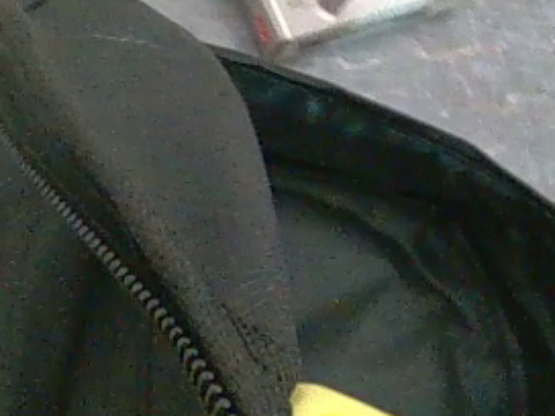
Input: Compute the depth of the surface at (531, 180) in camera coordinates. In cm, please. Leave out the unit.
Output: 51.9
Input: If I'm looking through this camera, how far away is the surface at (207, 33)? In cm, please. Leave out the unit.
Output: 46.5
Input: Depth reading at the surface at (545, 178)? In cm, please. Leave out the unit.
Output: 52.3
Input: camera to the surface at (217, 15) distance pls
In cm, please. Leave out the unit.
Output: 47.0
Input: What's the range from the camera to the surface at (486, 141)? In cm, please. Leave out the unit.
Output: 51.4
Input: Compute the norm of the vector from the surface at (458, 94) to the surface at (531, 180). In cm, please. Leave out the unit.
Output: 7.2
